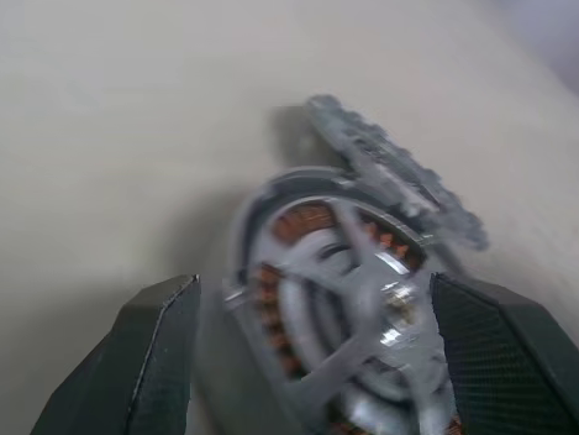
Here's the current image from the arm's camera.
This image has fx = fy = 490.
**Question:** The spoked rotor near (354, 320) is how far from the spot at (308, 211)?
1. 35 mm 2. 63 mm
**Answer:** 1

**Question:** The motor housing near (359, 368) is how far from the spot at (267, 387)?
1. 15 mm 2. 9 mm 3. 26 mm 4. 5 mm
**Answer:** 3

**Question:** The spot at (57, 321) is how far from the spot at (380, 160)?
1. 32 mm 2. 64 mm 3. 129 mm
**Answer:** 3

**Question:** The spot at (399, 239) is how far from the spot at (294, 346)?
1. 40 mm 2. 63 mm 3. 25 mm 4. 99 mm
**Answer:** 2

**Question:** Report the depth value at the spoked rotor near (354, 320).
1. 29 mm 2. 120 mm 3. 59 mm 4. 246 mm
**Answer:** 2

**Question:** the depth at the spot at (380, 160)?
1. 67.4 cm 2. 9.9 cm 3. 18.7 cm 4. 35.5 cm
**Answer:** 3

